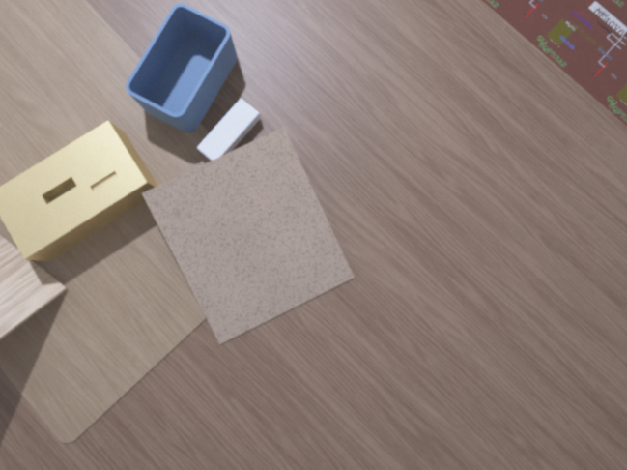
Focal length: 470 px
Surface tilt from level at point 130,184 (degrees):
1
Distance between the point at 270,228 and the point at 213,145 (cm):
9
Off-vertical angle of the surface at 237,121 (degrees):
90
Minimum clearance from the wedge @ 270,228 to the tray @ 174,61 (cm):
4
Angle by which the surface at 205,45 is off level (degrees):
0
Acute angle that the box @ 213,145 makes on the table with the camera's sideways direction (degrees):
50
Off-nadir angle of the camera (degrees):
5
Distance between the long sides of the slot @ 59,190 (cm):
1
